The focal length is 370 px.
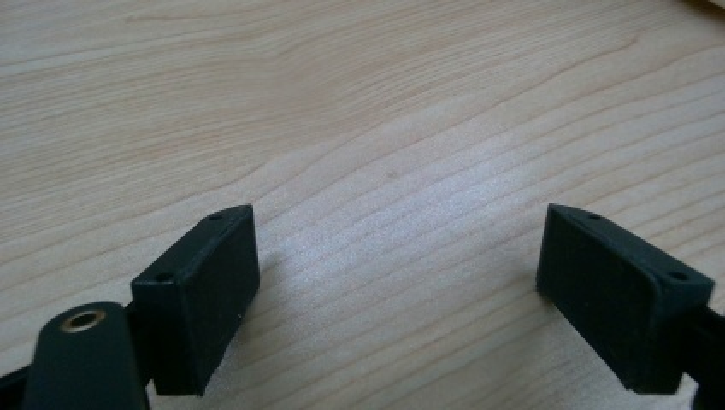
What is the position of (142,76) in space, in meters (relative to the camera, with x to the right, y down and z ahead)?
(-0.084, -0.050, 0.141)

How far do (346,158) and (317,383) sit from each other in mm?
68

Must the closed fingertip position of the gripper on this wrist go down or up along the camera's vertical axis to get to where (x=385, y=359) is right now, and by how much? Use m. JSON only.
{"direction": "down", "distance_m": 0.032}

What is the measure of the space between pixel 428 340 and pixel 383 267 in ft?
0.075

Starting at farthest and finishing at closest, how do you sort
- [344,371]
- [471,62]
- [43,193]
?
[471,62] → [43,193] → [344,371]

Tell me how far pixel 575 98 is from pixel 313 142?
9.7 cm

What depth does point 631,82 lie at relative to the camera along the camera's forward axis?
0.458 ft

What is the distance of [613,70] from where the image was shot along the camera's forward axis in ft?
0.468

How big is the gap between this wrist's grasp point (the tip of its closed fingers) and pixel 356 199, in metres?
0.015

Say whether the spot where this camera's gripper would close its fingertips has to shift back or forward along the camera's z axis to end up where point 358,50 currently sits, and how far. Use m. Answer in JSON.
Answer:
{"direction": "forward", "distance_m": 0.034}

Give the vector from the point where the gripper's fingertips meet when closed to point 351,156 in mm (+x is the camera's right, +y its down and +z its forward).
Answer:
(-13, -24, 10)

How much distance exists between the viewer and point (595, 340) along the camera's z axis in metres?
0.068

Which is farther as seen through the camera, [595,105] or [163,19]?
[163,19]

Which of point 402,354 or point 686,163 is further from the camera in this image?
point 686,163

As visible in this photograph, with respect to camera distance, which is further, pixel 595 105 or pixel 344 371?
pixel 595 105

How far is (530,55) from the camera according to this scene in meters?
0.147

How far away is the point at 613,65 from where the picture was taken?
0.144 meters

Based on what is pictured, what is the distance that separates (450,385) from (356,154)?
7.3 centimetres

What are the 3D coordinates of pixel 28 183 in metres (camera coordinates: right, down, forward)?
(-0.107, -0.007, 0.118)

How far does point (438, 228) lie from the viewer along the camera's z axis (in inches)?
4.37

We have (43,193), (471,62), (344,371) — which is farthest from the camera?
(471,62)

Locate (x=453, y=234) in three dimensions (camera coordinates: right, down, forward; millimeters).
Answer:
(27, 9, 110)

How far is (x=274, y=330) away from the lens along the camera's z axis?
97 millimetres

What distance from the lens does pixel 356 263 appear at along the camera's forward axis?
10.6 cm

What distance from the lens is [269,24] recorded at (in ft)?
0.510

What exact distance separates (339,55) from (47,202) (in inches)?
4.38
